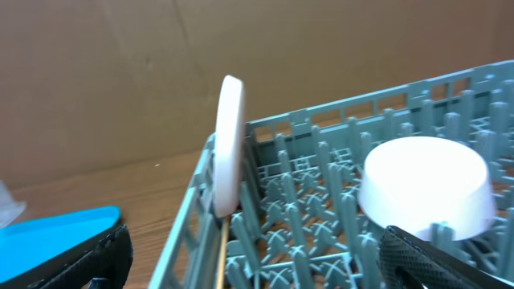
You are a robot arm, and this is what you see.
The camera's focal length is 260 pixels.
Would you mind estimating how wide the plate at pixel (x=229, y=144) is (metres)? 0.028 metres.
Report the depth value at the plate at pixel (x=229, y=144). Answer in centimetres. 26.1 centimetres.
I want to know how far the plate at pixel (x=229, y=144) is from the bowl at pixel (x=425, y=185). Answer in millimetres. 179 millimetres.
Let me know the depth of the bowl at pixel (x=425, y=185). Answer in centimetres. 22.1 centimetres.
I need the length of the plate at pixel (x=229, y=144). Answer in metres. 0.162 metres.
